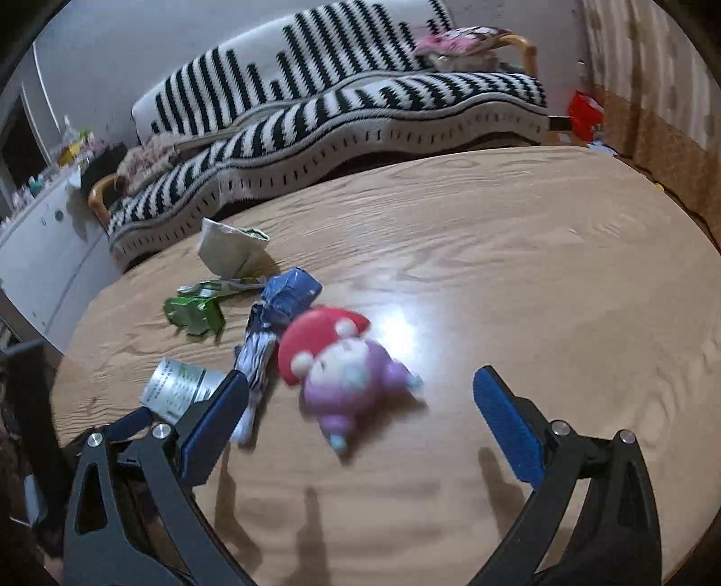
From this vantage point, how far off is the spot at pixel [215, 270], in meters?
Somewhere near 0.252 meters.
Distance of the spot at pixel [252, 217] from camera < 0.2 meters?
no
